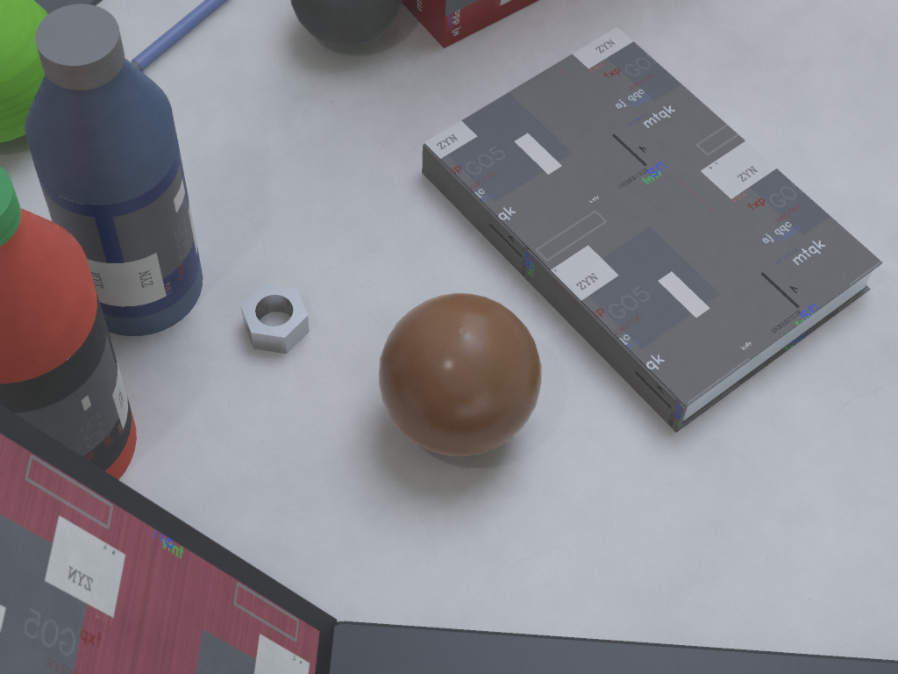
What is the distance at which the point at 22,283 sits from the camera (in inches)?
20.43

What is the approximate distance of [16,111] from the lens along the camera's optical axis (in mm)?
690

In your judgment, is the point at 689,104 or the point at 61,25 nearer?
the point at 61,25

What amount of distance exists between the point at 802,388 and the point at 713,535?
8.4 cm

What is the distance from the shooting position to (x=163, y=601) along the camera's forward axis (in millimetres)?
508

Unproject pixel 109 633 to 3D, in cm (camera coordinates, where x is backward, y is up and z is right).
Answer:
(-48.2, -9.3, -10.7)

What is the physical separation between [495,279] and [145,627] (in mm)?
260

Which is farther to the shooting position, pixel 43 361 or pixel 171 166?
pixel 171 166

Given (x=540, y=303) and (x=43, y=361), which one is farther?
(x=540, y=303)

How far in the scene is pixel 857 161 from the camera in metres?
0.738

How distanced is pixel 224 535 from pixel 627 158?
0.251 meters

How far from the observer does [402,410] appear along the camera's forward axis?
0.609 meters

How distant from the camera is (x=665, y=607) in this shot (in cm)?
61.3

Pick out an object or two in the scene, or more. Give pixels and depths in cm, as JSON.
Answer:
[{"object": "bottle", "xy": [114, 171], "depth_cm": 57.9}, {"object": "book", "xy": [648, 225], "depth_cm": 68.6}]

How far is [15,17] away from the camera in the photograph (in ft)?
2.245

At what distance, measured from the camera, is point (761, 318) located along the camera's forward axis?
26.06 inches

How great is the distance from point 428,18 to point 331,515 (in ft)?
0.887

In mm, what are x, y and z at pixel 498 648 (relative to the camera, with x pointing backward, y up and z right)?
(-589, -119, 19)
